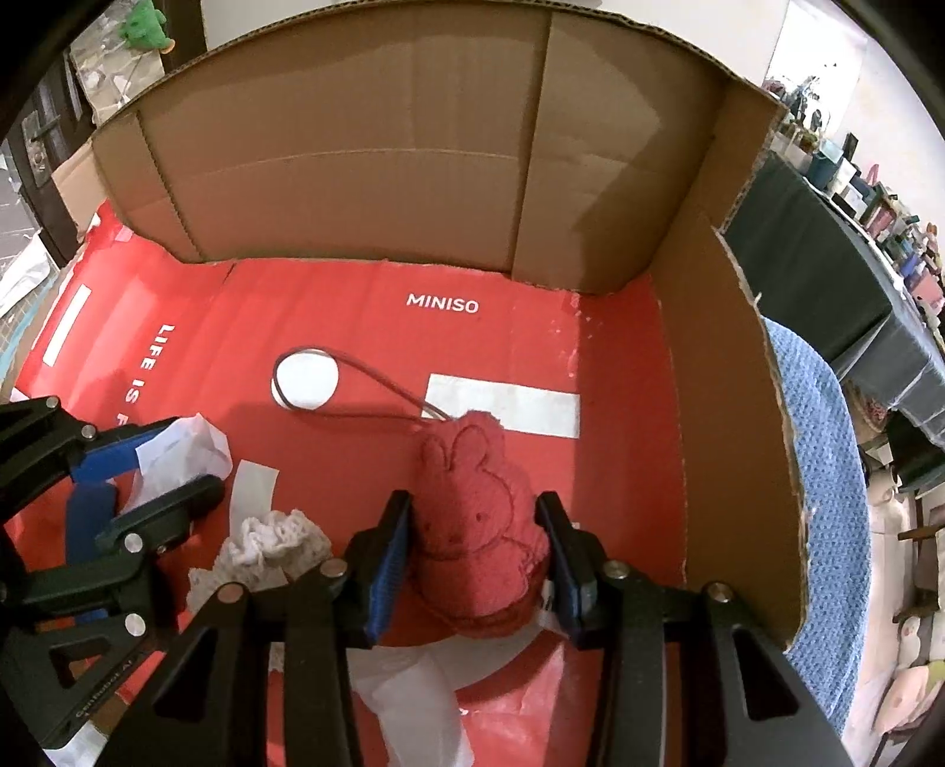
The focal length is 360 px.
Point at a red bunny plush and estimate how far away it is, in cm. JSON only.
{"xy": [480, 552], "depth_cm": 9.2}
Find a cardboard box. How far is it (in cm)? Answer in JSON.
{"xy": [559, 147], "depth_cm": 11.0}
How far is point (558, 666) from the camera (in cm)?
10.2
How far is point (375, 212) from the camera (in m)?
0.152
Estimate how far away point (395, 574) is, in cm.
8.8
